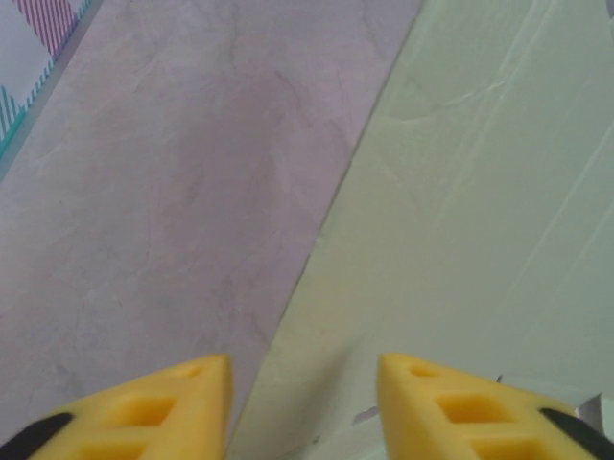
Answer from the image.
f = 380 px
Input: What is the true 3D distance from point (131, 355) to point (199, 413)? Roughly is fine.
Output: Just about 24cm.
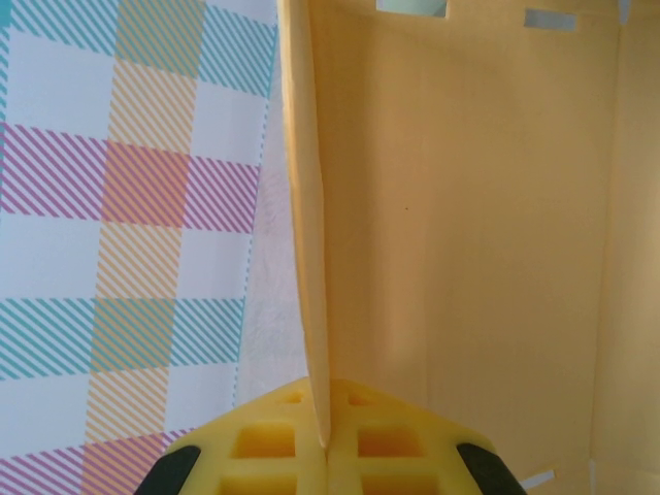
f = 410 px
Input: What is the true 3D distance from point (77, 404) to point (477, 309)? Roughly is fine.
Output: Just about 49cm.
